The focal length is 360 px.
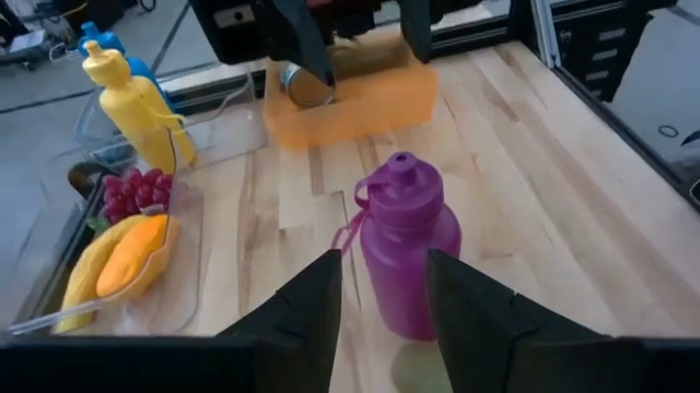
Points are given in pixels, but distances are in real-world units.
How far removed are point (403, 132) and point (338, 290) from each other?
0.462m

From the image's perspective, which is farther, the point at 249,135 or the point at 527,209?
the point at 249,135

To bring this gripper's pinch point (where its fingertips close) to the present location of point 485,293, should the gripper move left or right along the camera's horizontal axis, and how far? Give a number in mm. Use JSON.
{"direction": "right", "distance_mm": 18}

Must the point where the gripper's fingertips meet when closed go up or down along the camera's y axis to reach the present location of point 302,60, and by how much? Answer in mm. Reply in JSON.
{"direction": "up", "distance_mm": 97}

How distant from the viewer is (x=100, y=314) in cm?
40.7

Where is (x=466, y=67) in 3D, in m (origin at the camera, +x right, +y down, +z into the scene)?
(0.199, -0.233, 0.619)

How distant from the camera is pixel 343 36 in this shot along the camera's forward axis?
0.822 feet

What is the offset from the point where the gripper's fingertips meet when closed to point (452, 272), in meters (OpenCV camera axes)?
(0.014, -0.001, -0.023)

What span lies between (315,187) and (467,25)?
1.496ft

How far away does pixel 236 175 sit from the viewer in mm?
530

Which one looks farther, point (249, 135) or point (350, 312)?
point (249, 135)

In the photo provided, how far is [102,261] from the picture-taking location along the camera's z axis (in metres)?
0.406

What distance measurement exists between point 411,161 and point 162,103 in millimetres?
439

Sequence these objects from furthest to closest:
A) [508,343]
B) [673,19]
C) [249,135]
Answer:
[673,19]
[249,135]
[508,343]

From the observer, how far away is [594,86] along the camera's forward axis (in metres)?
0.723

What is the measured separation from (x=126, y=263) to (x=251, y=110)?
0.351 metres

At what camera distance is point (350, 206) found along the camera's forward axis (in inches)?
17.74

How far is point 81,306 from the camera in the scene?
36.4 centimetres

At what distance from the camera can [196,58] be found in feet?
10.141

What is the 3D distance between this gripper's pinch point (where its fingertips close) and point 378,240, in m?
0.120

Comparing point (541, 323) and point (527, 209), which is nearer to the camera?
point (541, 323)

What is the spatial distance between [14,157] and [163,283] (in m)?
3.007

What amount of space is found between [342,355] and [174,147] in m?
0.358

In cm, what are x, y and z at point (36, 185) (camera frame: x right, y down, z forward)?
(-198.9, -9.3, 220.1)

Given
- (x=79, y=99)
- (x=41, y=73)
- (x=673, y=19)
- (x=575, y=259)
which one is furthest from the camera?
(x=41, y=73)

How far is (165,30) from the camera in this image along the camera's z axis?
366.0 cm

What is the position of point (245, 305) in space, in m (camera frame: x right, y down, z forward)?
(-0.117, 0.114, 0.383)
